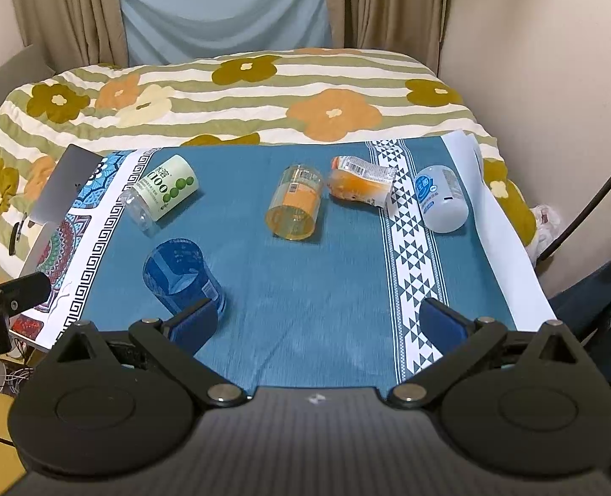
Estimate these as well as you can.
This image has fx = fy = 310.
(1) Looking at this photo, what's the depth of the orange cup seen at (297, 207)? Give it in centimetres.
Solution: around 35.2 cm
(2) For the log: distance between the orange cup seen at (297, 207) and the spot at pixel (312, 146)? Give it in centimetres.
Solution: around 20.8 cm
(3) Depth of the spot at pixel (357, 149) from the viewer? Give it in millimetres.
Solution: around 505 mm
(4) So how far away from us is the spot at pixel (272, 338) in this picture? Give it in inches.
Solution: around 12.8 in
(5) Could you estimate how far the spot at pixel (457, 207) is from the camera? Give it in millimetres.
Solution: around 354 mm
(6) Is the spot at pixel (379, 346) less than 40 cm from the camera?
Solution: yes
